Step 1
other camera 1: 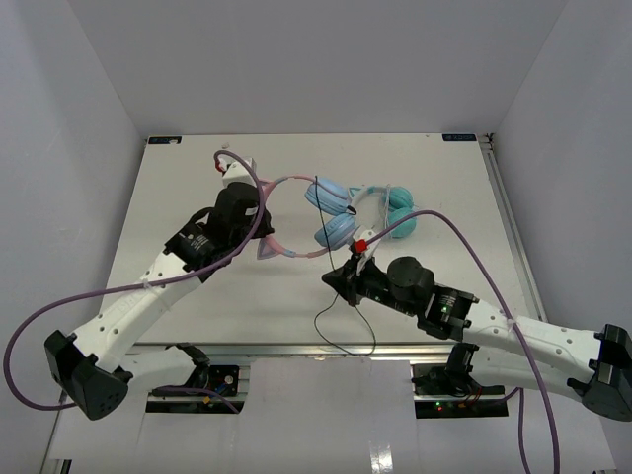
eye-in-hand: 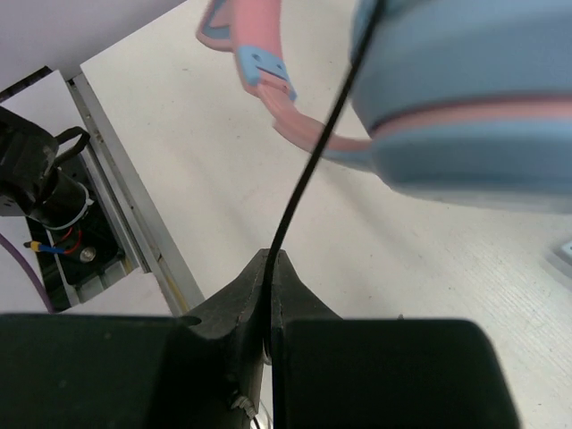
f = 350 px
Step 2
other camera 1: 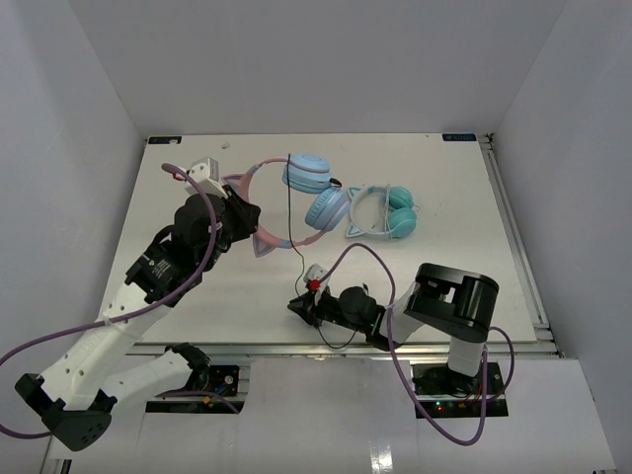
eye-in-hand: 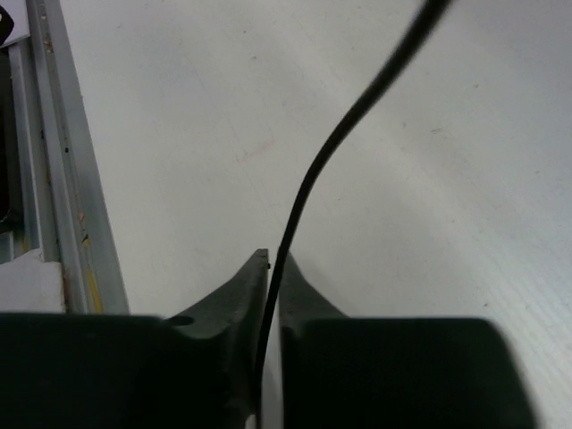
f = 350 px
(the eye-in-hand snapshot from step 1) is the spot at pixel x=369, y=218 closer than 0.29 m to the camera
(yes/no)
no
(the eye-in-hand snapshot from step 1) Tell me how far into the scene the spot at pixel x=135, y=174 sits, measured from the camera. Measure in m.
about 0.462 m
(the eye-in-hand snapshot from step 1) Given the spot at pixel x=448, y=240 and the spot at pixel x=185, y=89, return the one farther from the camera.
the spot at pixel x=185, y=89
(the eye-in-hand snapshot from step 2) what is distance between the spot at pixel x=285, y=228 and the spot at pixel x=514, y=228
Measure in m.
about 0.119 m
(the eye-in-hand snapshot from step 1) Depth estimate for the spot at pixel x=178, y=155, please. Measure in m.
about 0.452 m
